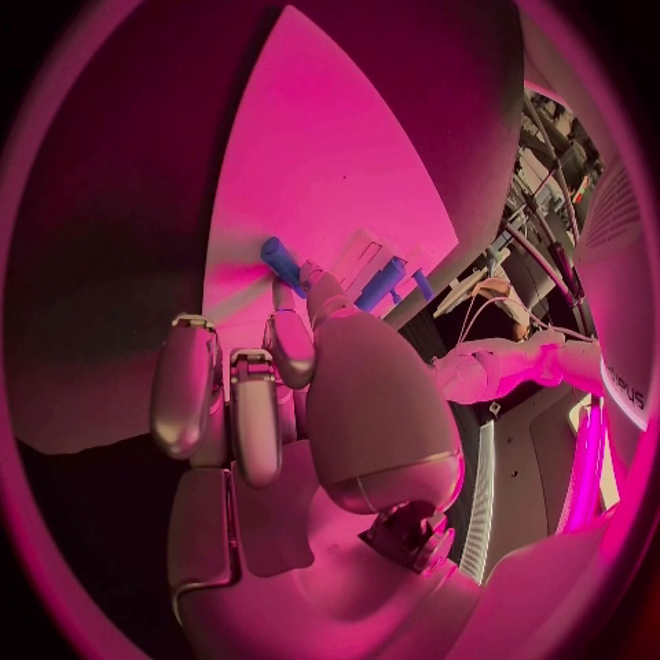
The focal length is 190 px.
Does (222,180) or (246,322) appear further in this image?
(246,322)

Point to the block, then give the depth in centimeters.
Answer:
(380, 282), 17.7 centimeters

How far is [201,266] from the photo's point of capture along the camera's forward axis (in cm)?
9.4

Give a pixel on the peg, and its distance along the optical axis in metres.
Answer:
(281, 260), 0.109 metres

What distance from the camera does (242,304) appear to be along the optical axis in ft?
0.453

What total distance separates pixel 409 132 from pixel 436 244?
195mm

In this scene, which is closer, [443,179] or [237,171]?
[237,171]

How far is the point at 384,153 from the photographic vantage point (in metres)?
0.093

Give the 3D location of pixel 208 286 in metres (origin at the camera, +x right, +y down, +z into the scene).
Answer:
(-0.076, -0.022, 0.105)

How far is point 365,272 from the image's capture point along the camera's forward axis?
172 millimetres

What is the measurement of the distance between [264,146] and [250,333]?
141mm

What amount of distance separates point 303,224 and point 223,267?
0.178 ft

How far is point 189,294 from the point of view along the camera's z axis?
0.337 ft

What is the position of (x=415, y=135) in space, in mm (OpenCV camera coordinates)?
(61, -104, 89)

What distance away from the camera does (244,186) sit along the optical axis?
0.238 ft

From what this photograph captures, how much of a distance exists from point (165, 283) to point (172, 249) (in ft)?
0.071

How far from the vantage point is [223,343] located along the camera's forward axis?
0.164 metres

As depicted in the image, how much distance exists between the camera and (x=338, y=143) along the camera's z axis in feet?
0.254

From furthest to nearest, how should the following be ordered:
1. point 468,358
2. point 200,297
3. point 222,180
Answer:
point 468,358 → point 200,297 → point 222,180
